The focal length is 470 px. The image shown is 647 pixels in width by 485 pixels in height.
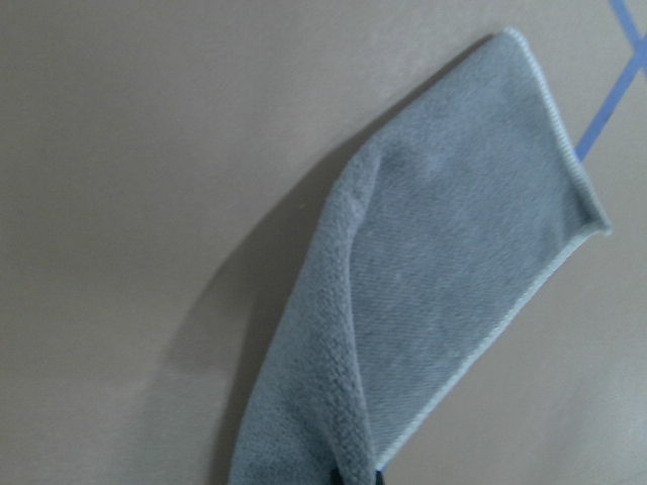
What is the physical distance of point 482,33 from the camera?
219 millimetres

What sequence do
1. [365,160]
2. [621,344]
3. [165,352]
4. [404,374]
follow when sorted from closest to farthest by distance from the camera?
[165,352] → [365,160] → [404,374] → [621,344]

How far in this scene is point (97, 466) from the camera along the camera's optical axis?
16.5 centimetres

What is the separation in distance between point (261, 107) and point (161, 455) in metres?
0.136

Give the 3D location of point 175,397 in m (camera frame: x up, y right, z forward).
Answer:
(-0.057, -0.055, 0.175)

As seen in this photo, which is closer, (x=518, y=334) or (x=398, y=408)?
(x=398, y=408)

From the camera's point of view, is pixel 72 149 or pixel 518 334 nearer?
pixel 72 149

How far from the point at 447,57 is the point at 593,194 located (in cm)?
12.3

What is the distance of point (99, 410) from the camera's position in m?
0.163

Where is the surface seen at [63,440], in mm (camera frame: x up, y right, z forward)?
(-67, -89, 159)

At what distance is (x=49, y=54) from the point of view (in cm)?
14.5

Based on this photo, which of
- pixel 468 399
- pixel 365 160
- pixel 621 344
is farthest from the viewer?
pixel 621 344

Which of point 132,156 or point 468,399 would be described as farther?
point 468,399

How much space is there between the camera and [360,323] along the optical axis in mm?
200

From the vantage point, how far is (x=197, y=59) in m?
0.165

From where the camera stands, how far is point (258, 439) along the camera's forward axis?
0.166 meters

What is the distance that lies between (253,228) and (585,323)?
217 millimetres

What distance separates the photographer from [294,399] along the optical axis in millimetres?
159

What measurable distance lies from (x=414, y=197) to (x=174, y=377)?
12.4 cm

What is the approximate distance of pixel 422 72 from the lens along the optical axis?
0.679ft

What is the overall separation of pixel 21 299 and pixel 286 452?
3.91 inches

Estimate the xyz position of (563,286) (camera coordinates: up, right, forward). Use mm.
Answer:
(-24, 137, 268)

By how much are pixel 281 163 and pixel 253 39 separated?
4.6 cm
